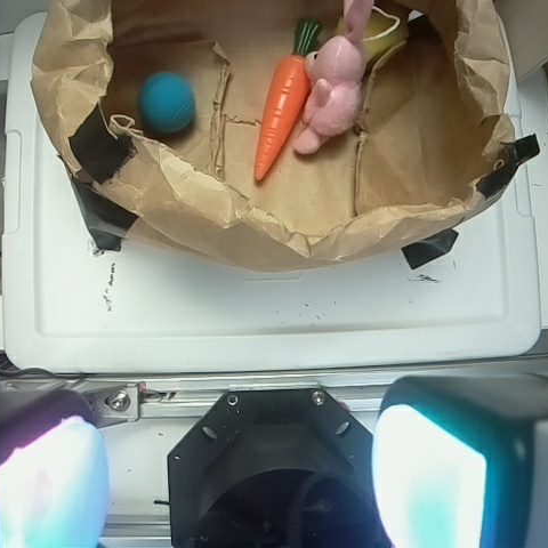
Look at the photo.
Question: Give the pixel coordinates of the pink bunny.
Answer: 333,85

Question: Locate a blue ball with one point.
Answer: 166,102

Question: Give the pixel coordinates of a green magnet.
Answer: Not in view.

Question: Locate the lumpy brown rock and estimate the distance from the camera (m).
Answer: No lumpy brown rock visible.

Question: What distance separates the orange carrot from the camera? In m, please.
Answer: 0.270 m.

